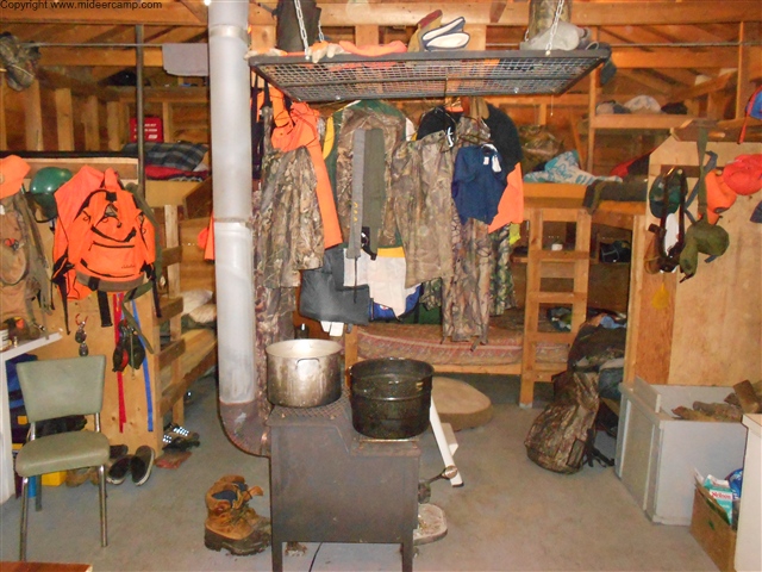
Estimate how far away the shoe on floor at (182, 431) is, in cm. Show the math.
Edges: (164, 432), (199, 434)
Real size across the line of sight ~ 24.7 cm
Size in the image = sqrt((199 - 164)**2 + (434 - 432)**2) = 35 px
Focal length ~ 550 px
Distance = focal length * real size / size in the image = 550 * 24.7 / 35 = 388.1 cm
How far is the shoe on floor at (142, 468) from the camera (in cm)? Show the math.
Edges: (146, 445), (136, 485)
Real size across the line of sight ~ 25.9 cm
Size in the image = sqrt((146 - 136)**2 + (485 - 445)**2) = 41 px
Distance = focal length * real size / size in the image = 550 * 25.9 / 41 = 347.4 cm
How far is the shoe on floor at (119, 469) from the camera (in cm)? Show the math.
Edges: (126, 454), (116, 485)
Real size across the line of sight ~ 19.7 cm
Size in the image = sqrt((126 - 116)**2 + (485 - 454)**2) = 33 px
Distance = focal length * real size / size in the image = 550 * 19.7 / 33 = 328.3 cm
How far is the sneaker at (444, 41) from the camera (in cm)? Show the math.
Edges: (424, 46), (470, 38)
Real size across the line of sight ~ 18.5 cm
Size in the image = sqrt((470 - 424)**2 + (46 - 38)**2) = 47 px
Distance = focal length * real size / size in the image = 550 * 18.5 / 47 = 216.5 cm
